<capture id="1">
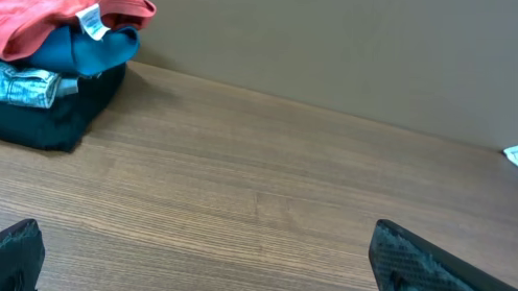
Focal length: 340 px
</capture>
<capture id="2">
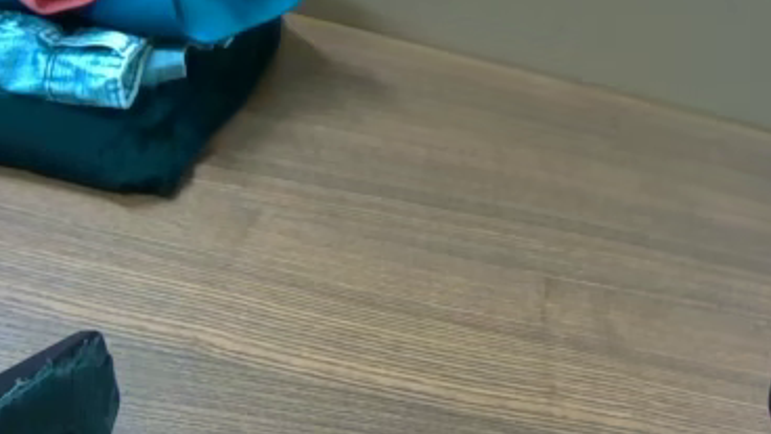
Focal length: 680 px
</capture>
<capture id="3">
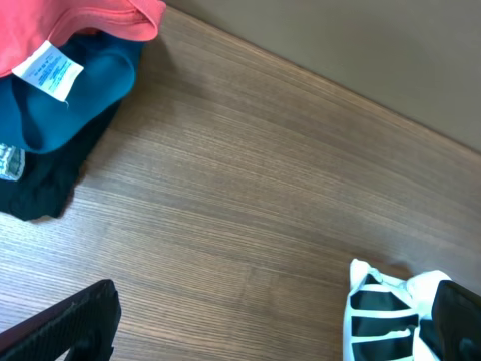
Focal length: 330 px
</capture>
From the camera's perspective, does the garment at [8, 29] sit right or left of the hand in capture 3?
Left.
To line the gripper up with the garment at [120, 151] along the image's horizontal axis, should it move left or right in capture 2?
Left.
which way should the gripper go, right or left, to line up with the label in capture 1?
Left.
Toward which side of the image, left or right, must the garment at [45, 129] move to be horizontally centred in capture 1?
Right.
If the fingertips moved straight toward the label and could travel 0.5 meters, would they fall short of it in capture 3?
Nope.
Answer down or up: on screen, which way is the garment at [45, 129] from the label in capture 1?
Down.
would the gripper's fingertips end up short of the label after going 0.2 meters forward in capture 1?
Yep.
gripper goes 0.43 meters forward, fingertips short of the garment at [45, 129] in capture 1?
Nope.
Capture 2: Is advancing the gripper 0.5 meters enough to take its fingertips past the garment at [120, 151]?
Yep.
